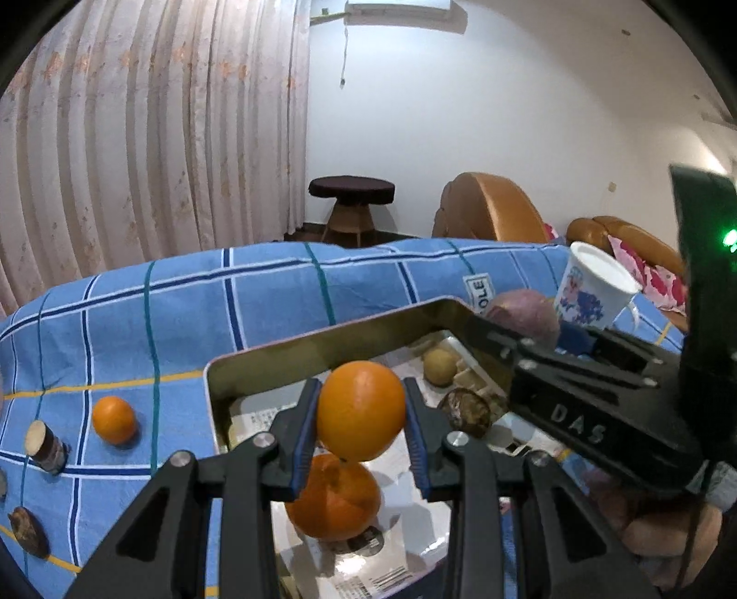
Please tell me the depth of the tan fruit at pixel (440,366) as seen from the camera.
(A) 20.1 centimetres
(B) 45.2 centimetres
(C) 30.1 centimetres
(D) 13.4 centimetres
(A) 20.1 centimetres

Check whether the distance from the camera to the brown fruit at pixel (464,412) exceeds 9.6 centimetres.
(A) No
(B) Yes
(B) Yes

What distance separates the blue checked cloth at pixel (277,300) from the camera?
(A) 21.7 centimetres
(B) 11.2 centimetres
(A) 21.7 centimetres

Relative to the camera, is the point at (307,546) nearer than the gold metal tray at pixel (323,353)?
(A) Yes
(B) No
(A) Yes

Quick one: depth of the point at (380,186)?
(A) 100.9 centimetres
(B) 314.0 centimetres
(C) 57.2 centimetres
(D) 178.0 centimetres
(D) 178.0 centimetres

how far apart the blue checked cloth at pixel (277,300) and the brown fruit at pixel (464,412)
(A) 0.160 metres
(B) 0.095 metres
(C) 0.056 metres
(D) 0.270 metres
(A) 0.160 metres

